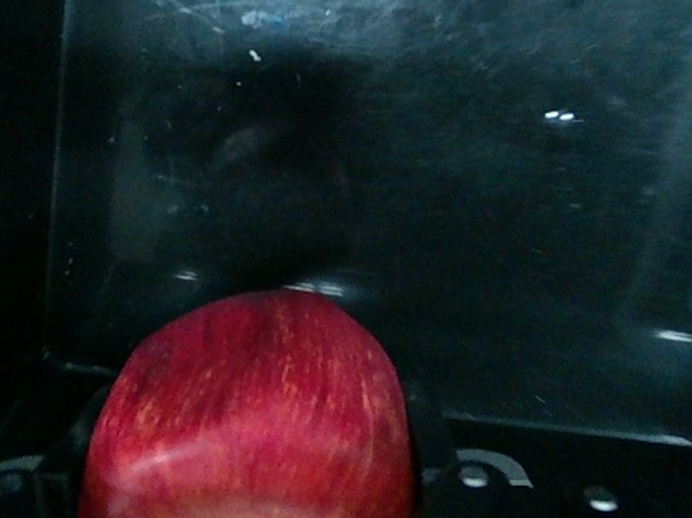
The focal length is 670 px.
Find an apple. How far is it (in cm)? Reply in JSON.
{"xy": [251, 441], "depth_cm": 11.0}
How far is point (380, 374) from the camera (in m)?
0.133
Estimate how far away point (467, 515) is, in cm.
10.1
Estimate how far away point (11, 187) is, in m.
0.174
